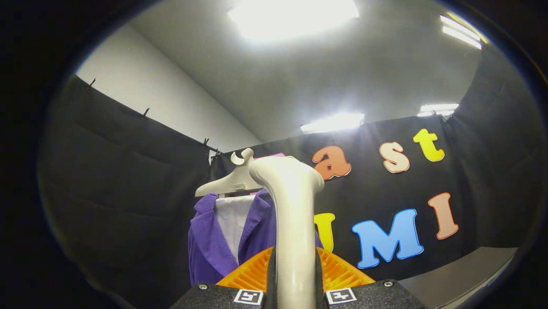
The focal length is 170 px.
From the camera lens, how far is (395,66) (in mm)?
1682

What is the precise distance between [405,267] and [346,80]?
2599 mm

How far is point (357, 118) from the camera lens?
2.74 m

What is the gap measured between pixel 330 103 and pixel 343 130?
1.84 meters

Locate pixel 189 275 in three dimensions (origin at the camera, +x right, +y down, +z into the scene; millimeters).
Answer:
(-508, 728, 622)

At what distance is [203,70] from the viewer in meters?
2.02

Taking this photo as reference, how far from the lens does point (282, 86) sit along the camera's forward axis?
2403 millimetres

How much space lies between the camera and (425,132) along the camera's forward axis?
2.631ft

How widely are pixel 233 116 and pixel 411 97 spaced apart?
10.679ft

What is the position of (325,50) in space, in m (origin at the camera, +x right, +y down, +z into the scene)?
(0.587, -1.554, 1.740)

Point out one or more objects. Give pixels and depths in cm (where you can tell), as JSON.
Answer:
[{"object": "purple garment", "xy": [212, 250], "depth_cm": 30.3}, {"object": "garment steamer", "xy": [293, 228], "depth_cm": 11.5}, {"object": "pale plastic hanger", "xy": [229, 182]}]

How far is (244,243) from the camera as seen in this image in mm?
301

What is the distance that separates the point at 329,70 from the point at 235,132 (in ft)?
6.26

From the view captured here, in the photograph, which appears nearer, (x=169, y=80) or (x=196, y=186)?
(x=196, y=186)

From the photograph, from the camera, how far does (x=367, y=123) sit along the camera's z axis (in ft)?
3.41

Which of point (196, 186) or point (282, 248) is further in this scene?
point (196, 186)

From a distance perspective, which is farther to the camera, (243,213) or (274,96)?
(274,96)

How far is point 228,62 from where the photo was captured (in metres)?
1.94
